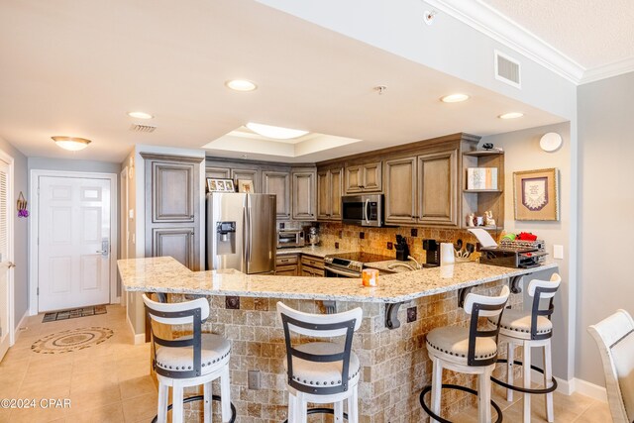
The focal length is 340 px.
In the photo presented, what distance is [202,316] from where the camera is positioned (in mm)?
1823

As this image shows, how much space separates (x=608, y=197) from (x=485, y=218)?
0.93 m

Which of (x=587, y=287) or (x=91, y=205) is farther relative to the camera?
(x=91, y=205)

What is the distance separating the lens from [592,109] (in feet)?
9.09

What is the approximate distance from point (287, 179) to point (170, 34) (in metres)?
3.84

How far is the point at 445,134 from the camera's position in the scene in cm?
330

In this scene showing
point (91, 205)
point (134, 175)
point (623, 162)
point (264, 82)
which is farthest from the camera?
point (91, 205)

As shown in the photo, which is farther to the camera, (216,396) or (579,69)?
(579,69)

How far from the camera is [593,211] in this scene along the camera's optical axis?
9.09 feet

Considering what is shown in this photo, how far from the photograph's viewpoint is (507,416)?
254cm

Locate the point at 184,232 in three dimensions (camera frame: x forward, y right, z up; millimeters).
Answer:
(4059, -1567, -246)

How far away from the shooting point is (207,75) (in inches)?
72.6

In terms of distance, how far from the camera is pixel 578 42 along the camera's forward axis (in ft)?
7.47

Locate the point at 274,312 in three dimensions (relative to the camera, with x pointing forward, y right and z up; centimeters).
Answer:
(214, -26, -63)

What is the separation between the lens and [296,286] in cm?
204

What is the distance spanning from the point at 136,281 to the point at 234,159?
2818 millimetres

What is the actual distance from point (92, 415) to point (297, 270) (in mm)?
2927

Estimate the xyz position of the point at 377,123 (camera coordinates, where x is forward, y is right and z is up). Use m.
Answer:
(2.87, 0.51, 0.74)

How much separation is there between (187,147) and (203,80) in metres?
2.22

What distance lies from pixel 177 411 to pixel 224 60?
5.91 feet

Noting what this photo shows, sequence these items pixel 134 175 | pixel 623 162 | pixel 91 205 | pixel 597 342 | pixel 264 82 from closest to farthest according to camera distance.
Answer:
1. pixel 597 342
2. pixel 264 82
3. pixel 623 162
4. pixel 134 175
5. pixel 91 205

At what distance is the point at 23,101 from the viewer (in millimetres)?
2287

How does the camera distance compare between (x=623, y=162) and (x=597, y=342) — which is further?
(x=623, y=162)
